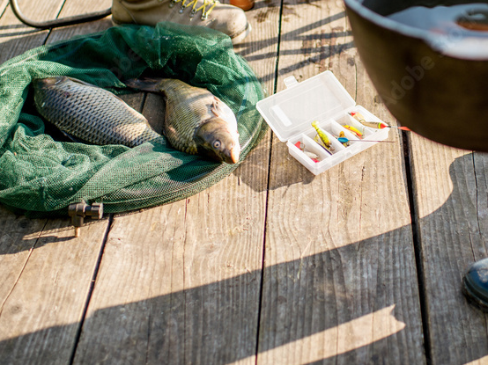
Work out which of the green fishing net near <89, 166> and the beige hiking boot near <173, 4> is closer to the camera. Between the green fishing net near <89, 166> and the beige hiking boot near <173, 4>, the one that comes first in depth is the green fishing net.
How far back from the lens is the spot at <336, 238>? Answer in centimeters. Looking through the camera, the spot at <336, 238> is about 132.8 centimeters away.
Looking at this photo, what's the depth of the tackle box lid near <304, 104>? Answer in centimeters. The tackle box lid near <304, 104> appears at a camera distance of 157.2 centimeters.
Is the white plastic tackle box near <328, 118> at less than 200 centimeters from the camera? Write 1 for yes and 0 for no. 1
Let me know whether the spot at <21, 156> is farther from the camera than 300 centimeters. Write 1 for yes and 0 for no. 0
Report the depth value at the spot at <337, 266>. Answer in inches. The distance from the camera to the spot at <337, 266> is 50.6 inches.
